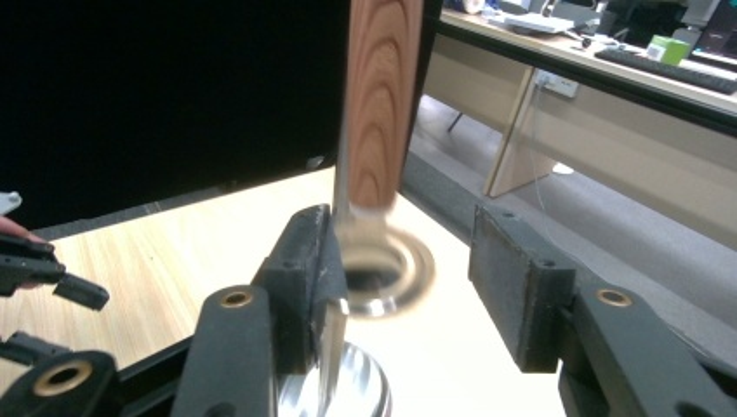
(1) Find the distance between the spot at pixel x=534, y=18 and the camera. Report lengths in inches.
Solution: I'd estimate 74.3in.
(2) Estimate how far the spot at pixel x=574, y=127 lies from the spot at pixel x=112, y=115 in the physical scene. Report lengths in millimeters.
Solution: Somewhere around 1659mm.
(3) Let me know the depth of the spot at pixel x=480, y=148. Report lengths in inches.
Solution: The spot at pixel x=480, y=148 sits about 101.8in away.
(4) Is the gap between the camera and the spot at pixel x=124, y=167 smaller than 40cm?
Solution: No
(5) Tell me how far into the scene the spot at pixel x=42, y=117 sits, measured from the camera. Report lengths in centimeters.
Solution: Roughly 74.2cm from the viewpoint.
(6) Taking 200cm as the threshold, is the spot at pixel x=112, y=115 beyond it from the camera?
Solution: No
